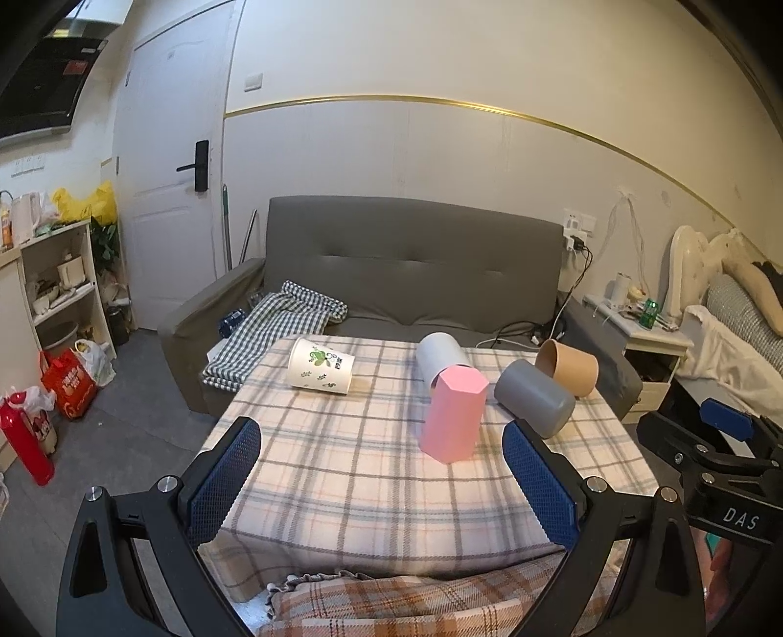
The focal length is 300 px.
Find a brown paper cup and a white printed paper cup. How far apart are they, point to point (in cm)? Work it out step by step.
Brown paper cup: at (572, 368), depth ≈ 38.7 cm
White printed paper cup: at (319, 368), depth ≈ 38.3 cm
Offset across the image ≈ 36.8 cm
Depth offset = 38.7 - 38.3 = 0.4 cm
Distance = √(offset across the image² + depth offset²) = √(36.8² + 0.4²) = 36.8 cm
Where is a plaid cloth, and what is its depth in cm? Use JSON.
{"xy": [292, 310], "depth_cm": 99.1}
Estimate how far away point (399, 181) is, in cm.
105.1
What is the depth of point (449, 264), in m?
1.049
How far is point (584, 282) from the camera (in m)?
1.125
